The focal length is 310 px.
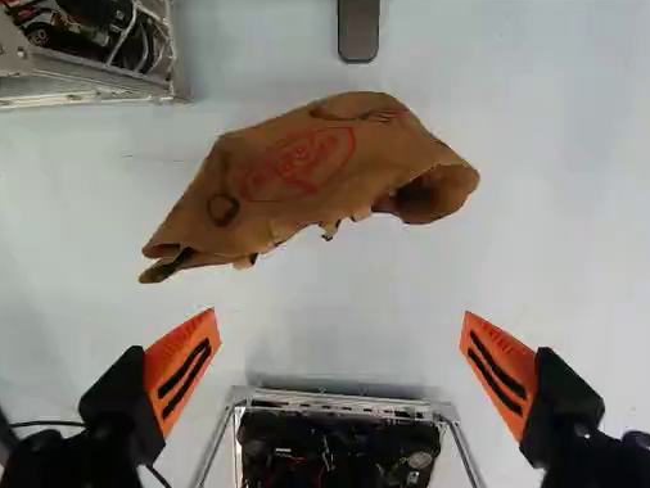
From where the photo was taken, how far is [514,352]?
131mm

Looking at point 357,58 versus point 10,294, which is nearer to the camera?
point 357,58

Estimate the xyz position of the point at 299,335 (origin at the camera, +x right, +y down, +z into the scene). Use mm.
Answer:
(-61, 227, 755)

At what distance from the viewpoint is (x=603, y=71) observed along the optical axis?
0.533 meters

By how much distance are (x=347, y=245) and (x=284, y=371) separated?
38.2cm

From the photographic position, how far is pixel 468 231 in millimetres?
646

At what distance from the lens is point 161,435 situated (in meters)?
0.124

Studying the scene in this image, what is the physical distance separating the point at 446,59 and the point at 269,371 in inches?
31.25

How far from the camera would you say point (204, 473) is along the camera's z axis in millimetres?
553

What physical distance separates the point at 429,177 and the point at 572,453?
1.004ft

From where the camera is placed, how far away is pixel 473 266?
2.204ft

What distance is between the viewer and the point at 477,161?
1.969ft

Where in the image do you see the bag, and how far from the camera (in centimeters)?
[303, 179], 41.6 centimeters

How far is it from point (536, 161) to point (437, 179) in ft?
1.271

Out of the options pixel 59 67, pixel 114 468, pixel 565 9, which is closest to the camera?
pixel 114 468

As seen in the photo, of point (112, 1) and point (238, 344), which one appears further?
point (238, 344)

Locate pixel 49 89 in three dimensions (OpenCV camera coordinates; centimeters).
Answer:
(-45.7, -25.7, 52.8)

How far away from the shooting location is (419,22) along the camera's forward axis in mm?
529
